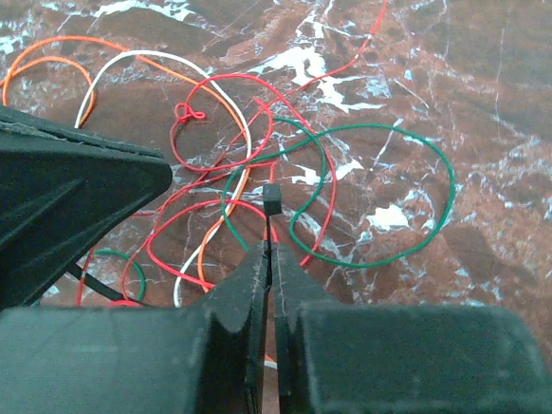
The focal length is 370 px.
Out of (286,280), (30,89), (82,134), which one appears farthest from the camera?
(30,89)

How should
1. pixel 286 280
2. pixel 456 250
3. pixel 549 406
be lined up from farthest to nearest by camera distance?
pixel 456 250 → pixel 286 280 → pixel 549 406

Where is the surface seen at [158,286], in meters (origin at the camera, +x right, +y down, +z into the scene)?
(-0.064, 0.043, 0.203)

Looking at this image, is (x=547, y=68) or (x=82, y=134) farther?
(x=547, y=68)

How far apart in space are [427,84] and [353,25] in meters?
0.075

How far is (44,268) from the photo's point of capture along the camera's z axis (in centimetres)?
11.9

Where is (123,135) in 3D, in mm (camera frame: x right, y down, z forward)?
(-103, -49, 251)

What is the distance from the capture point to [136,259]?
211 mm

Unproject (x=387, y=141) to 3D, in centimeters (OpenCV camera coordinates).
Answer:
(6.8, -4.0, 22.7)

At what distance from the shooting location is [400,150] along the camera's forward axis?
0.732 feet

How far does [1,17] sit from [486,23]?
0.397 metres

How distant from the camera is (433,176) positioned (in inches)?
8.42

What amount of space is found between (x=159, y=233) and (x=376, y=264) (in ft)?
0.403

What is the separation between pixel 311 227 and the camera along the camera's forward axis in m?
0.208

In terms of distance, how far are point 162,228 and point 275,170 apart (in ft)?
0.247

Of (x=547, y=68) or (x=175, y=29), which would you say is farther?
(x=175, y=29)

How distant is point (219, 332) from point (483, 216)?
0.654ft

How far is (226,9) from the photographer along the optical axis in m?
0.294

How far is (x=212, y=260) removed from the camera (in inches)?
8.11

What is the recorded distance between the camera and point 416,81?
24.4cm

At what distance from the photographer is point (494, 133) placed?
0.222m

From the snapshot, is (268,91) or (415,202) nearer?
(415,202)

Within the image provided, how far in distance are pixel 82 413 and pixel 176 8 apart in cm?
33.4
